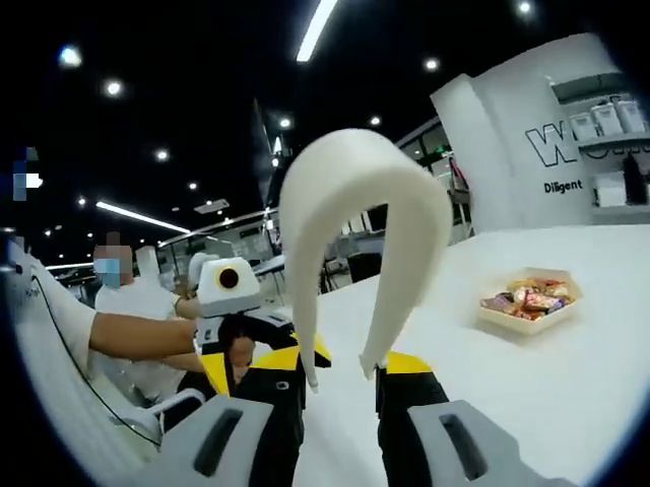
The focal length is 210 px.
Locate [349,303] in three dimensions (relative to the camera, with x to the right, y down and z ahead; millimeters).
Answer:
(33, 127, 543)

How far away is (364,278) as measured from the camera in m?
2.836

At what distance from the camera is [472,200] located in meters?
2.223

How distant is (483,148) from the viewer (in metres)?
1.845

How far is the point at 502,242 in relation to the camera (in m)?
0.683

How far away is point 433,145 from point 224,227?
15.693ft

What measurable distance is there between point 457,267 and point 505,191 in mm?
2080

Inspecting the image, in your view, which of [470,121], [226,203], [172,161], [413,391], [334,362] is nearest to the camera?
[413,391]

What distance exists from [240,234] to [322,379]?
4.975m

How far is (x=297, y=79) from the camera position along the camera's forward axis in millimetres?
1836

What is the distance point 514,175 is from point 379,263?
6.616 ft

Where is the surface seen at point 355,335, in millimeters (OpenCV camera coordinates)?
(34, 145, 365)

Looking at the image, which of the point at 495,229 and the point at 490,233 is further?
the point at 495,229

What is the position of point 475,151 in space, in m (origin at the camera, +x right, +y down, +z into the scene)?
(1.653, -1.228, 1.957)

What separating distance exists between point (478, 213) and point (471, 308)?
247.4 centimetres

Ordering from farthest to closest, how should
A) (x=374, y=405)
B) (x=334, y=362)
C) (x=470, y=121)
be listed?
(x=470, y=121) → (x=334, y=362) → (x=374, y=405)

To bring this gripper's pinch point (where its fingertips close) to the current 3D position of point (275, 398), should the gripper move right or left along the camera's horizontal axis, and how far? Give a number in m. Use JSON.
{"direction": "left", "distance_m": 0.032}

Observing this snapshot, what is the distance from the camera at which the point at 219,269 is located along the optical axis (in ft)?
0.699

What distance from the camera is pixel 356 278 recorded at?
2.893 meters

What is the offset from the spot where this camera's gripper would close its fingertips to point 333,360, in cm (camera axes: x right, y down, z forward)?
(-1.6, 10.7, 17.4)

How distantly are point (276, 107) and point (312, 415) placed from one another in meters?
3.049

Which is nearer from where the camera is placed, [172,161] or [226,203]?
[172,161]

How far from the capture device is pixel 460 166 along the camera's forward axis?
2225mm

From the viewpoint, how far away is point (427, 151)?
339.3 cm

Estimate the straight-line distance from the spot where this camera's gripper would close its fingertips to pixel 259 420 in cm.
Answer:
8.9

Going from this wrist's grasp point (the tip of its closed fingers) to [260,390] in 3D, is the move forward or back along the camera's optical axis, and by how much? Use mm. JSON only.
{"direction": "back", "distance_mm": 65}

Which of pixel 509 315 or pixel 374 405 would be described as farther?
pixel 509 315
